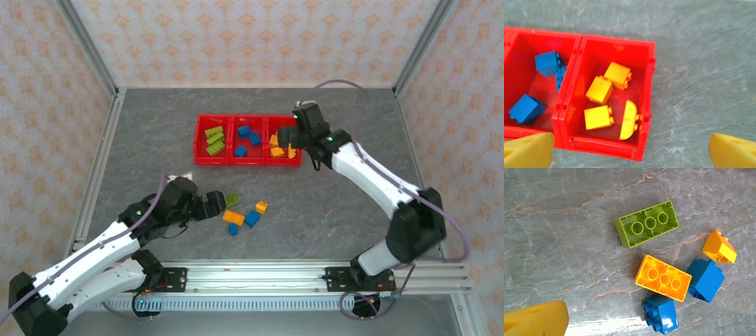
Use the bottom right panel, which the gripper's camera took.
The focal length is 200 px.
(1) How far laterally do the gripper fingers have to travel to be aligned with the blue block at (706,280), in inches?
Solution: 2 in right, approximately.
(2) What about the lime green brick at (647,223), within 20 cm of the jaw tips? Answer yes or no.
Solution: Yes
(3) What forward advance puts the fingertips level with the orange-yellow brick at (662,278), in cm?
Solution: 10 cm ahead.
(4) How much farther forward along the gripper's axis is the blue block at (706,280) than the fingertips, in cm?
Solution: 11 cm more.
